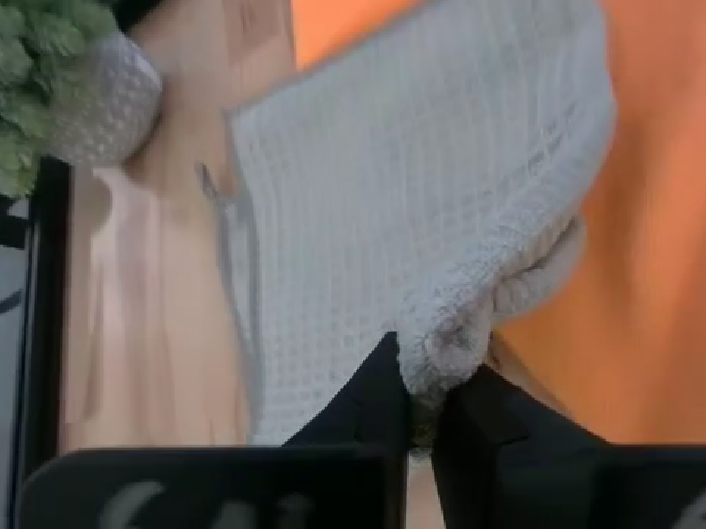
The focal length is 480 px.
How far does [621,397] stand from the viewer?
150mm

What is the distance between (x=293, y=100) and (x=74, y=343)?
23.5 cm

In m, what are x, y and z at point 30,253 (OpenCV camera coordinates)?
(-0.239, -0.008, 0.358)

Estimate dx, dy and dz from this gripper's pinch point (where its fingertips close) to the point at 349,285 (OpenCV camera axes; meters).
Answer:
(-0.015, -0.011, 0.096)

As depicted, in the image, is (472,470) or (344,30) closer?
(472,470)

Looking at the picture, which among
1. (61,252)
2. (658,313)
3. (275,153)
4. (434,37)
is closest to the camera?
(658,313)

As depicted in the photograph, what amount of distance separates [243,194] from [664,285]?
0.191 m

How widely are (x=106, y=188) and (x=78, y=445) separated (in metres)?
0.178

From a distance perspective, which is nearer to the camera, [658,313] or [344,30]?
[658,313]

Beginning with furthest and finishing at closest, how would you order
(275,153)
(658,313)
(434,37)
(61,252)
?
(61,252) → (275,153) → (434,37) → (658,313)

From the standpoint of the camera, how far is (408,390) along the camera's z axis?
7.8 centimetres

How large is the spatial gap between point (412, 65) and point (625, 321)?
13.2 cm

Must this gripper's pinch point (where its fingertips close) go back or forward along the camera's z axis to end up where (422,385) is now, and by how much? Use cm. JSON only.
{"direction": "back", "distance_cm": 2.3}

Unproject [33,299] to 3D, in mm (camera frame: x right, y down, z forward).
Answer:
(-227, 25, 342)

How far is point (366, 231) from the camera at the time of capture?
0.204 meters

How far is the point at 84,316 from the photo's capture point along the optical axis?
335 millimetres

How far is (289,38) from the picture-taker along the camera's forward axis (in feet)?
0.917

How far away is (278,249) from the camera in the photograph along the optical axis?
231mm

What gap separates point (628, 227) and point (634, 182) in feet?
0.052

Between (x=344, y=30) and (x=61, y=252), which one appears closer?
(x=344, y=30)

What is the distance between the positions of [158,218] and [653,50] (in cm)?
28.0

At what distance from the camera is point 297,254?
22.4 cm

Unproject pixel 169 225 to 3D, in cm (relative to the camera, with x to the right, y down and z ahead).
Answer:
(-11.5, -2.4, 30.3)

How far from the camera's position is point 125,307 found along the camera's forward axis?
0.310m

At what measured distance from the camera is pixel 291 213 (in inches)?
9.05

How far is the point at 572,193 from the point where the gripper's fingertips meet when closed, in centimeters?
6.4

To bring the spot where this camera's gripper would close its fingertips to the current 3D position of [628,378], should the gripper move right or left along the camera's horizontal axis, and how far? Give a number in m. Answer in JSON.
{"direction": "right", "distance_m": 0.076}
